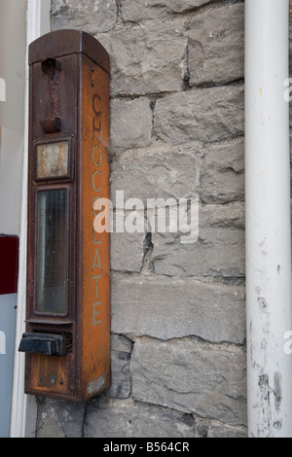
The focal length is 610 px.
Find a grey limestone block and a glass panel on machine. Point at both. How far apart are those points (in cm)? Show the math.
Grey limestone block: at (191, 377), depth ≈ 139.7 cm
Glass panel on machine: at (52, 252), depth ≈ 137.5 cm
Gap across the image ≈ 43.0 cm
Depth gap = 139.7 - 137.5 = 2.2 cm
Straight-line distance = sqrt(gap across the image^2 + depth gap^2) = sqrt(43.0^2 + 2.2^2) = 43.1 cm
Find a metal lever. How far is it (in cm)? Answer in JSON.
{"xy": [43, 344], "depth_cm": 132.6}
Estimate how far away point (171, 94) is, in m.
1.453
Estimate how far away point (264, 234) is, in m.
1.278
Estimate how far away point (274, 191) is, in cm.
127.8
